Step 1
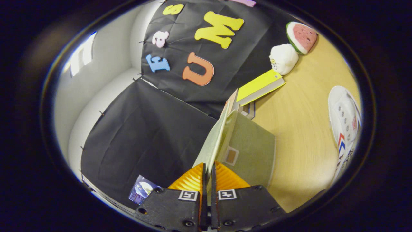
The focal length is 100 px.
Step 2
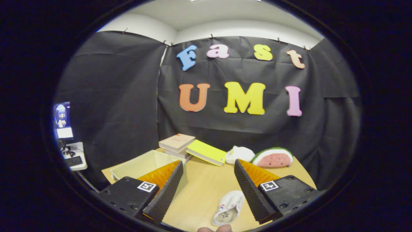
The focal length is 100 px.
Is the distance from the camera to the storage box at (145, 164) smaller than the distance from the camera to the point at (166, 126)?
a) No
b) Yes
b
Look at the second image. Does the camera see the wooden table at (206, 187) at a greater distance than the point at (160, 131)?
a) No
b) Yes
a
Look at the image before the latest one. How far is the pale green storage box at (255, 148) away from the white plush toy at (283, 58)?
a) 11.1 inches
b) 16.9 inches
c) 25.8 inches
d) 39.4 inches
b
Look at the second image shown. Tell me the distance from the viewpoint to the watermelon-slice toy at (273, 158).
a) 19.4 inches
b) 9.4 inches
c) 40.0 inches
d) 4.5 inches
a
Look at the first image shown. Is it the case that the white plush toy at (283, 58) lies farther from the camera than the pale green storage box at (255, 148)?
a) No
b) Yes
b
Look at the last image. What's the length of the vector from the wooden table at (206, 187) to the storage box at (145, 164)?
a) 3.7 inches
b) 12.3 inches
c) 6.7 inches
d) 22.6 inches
b
